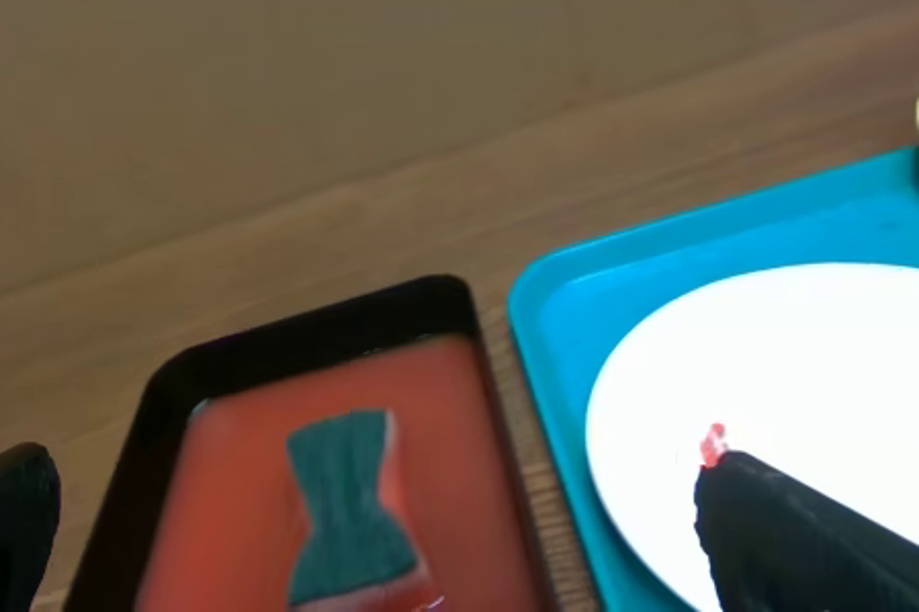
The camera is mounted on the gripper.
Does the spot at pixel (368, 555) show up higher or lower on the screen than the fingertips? Lower.
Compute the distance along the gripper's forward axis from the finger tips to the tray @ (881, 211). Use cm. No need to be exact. 25 centimetres.
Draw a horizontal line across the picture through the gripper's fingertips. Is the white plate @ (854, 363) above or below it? Above.
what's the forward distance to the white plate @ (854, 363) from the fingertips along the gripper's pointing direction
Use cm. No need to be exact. 15 centimetres.
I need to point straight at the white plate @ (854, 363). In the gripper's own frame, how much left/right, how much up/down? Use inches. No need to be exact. 8 inches right, 4 inches down.
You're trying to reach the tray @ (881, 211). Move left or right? Right.
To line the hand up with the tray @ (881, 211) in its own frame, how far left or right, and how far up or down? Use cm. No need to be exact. 27 centimetres right, 7 centimetres down.
